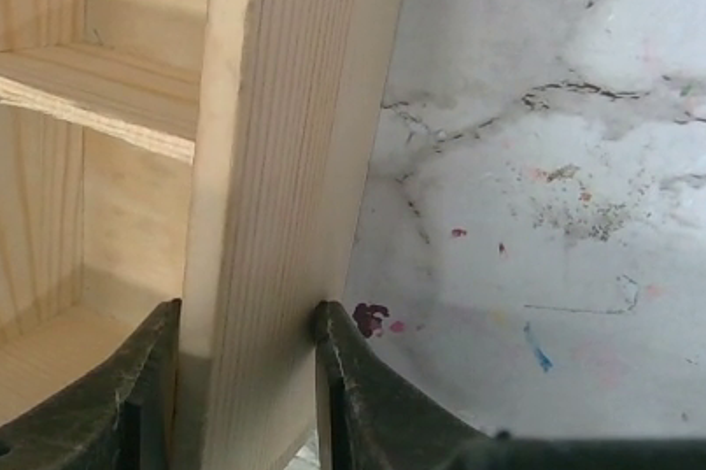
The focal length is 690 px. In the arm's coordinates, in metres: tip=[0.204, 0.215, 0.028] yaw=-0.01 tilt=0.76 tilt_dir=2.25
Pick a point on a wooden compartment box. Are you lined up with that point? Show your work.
Wooden compartment box: at (53, 55)
Where the gripper would land, going straight down: (292, 293)
Error right in the image: about -0.046 m
Error up in the image: about 0.056 m
Image right, in the arm's axes = (cos(yaw), sin(yaw)) = (cos(-0.01), sin(-0.01)) = (1.000, -0.010)
Image up, in the arm's axes = (-sin(yaw), cos(yaw)) = (0.010, 1.000)
Move = error right * image right + error up * image up = -0.046 * (1.000, -0.010) + 0.056 * (0.010, 1.000) = (-0.045, 0.056) m
New position = tip + move = (0.204, 0.215) + (-0.045, 0.056) = (0.159, 0.271) m
Distance to move = sqrt((-0.045)^2 + 0.056^2) = 0.072 m
Lined up (within 0.02 m)? 0.072 >= 0.02, so no
